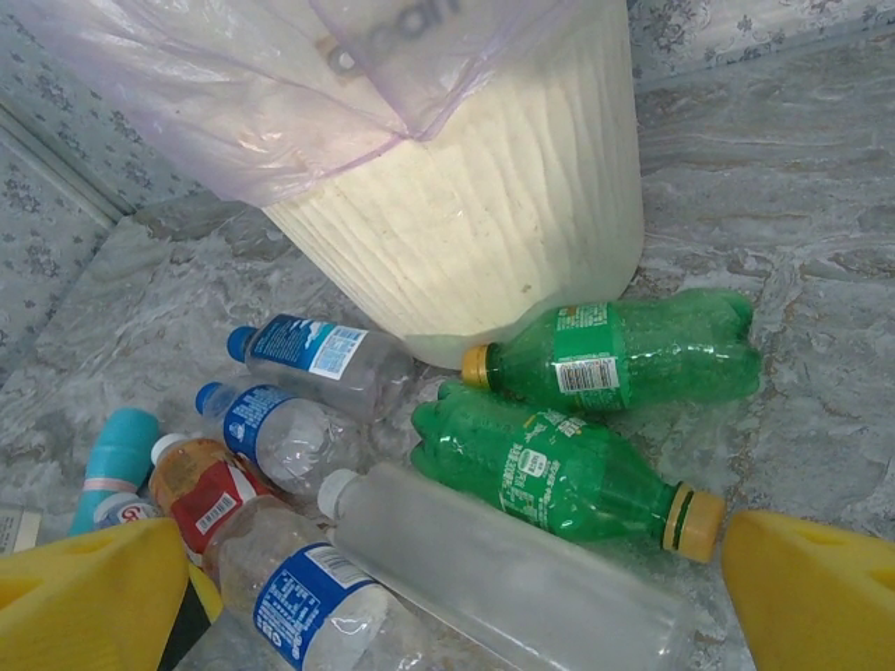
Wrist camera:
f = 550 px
Which horizontal direction does the white cap at pixel <337, 481> take toward the frosted bottle at pixel <526, 593> in this image, right or left?
right
To move toward the frosted bottle at pixel <526, 593>, should the gripper go up or down in the image?
down
In this photo, which way must the frosted bottle at pixel <526, 593> travel vertically to reach the white cap at pixel <337, 481>: up or down?
up
